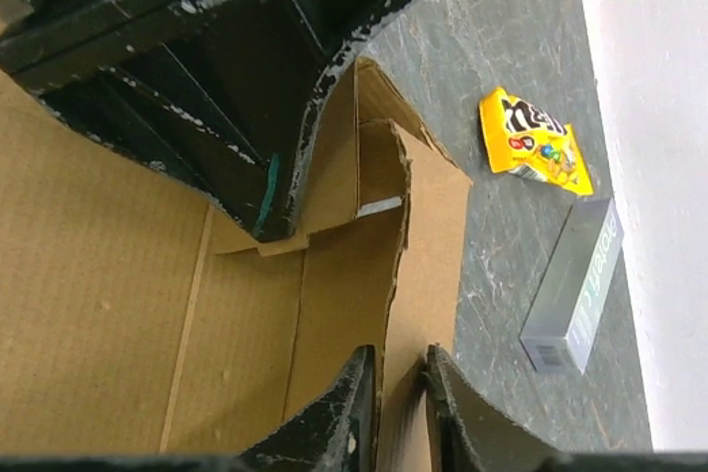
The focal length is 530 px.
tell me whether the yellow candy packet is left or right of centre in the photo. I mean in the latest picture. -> Right.
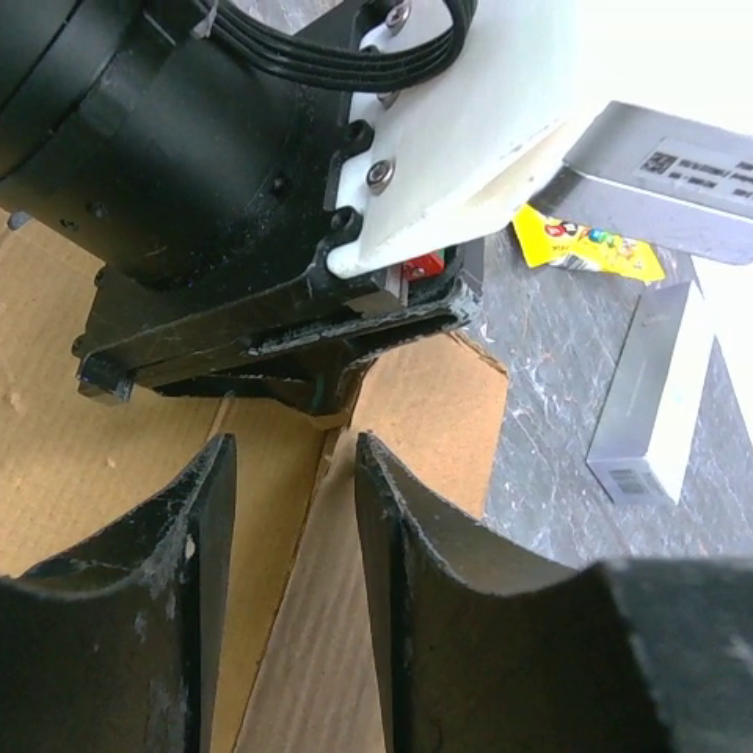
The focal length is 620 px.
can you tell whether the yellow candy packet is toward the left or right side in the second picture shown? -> Right.
